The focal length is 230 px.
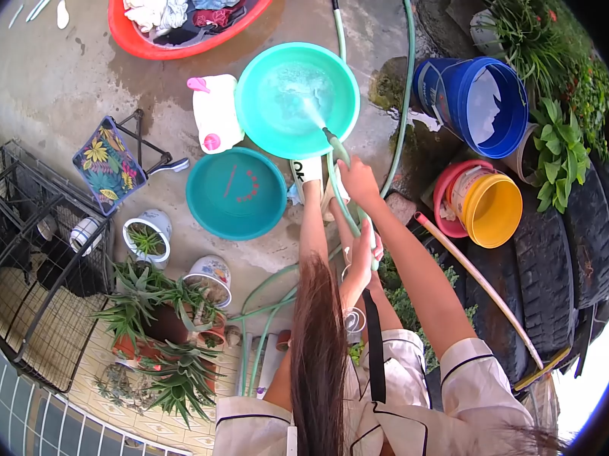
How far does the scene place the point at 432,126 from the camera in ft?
3.82

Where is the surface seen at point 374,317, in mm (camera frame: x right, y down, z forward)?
(162, 206, 495)

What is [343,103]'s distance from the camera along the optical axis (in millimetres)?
704

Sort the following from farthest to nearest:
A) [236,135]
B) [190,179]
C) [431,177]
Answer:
[431,177]
[190,179]
[236,135]

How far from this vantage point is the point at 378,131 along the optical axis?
0.84 metres

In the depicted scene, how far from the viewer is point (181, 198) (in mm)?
879

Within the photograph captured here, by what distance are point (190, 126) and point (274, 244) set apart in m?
0.63

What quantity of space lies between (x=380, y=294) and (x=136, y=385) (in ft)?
4.01

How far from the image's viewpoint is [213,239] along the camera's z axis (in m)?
1.02

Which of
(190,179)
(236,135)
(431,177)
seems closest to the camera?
(236,135)

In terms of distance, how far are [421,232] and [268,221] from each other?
0.68 meters

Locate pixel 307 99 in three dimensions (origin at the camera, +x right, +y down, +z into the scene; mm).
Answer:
(17, -455, 744)

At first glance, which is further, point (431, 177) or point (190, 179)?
point (431, 177)

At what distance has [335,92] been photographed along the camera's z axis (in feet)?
2.32

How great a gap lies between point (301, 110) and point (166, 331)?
124.3cm

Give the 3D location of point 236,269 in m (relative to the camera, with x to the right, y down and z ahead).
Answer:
(-0.325, 0.203, 1.083)

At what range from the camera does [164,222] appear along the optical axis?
0.86 metres

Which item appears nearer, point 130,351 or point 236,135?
point 236,135

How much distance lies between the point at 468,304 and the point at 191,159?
4.324 ft

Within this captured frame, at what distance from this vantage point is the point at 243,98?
2.021ft

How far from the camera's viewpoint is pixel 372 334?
45.5 cm

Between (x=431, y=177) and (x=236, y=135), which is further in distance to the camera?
(x=431, y=177)

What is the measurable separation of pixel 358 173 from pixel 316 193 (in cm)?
42.5
